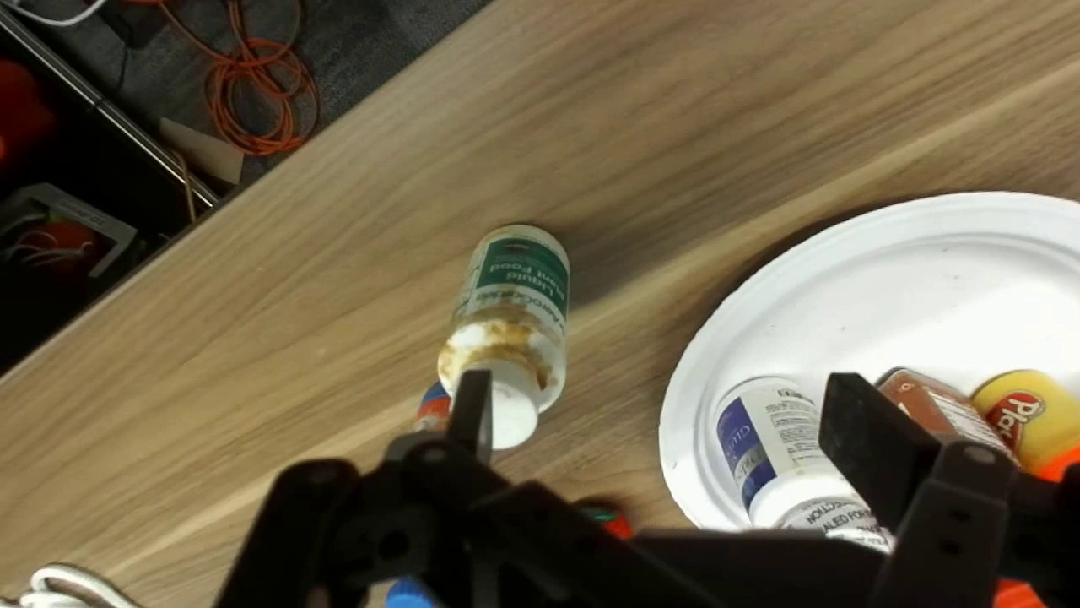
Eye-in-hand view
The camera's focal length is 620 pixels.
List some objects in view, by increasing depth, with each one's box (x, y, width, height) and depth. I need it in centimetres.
1. liquid plant food bottle: [438, 225, 132, 224]; 19.2 cm
2. yellow Play-Doh container: [972, 370, 108, 111]; 25.8 cm
3. white blue pill bottle: [716, 377, 175, 174]; 26.0 cm
4. white paper plate: [659, 193, 421, 336]; 26.0 cm
5. orange cable: [127, 0, 192, 156]; 125.9 cm

